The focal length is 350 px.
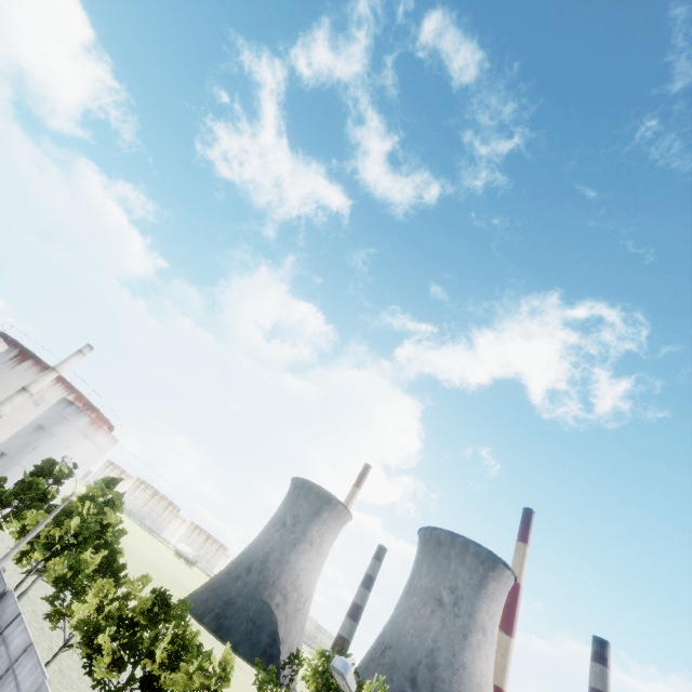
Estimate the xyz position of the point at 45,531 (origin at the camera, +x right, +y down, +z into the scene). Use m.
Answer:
(-21.23, 13.12, 24.48)

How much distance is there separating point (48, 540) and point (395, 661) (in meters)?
72.5

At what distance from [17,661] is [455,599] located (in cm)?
8149

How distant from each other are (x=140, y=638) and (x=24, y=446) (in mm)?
57014

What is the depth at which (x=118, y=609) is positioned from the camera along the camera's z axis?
21250 mm

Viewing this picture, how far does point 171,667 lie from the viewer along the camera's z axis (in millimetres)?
18391

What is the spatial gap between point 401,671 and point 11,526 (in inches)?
2803

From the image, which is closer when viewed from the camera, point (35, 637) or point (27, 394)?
point (35, 637)

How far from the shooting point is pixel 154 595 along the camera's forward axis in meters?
20.9

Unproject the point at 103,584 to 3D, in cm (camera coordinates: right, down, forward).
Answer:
(-1490, 1463, 2123)

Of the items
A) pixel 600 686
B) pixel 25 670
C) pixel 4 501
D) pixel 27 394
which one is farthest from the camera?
pixel 600 686

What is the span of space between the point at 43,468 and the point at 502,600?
9190 cm

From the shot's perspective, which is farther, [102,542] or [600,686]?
[600,686]

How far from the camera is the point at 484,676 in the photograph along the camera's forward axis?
6862cm

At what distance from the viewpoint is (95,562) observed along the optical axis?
85.1 ft

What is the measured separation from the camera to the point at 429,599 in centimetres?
7625

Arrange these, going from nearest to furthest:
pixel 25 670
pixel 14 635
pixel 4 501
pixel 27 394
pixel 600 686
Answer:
pixel 25 670 < pixel 14 635 < pixel 4 501 < pixel 27 394 < pixel 600 686

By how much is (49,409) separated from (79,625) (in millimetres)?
57725

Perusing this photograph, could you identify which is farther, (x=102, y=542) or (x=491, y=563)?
(x=491, y=563)

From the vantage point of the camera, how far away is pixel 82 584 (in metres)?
21.4

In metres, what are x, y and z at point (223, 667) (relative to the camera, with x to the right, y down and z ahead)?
(-6.11, 16.02, 17.23)

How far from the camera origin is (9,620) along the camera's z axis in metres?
18.4

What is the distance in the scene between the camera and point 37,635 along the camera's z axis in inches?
1090
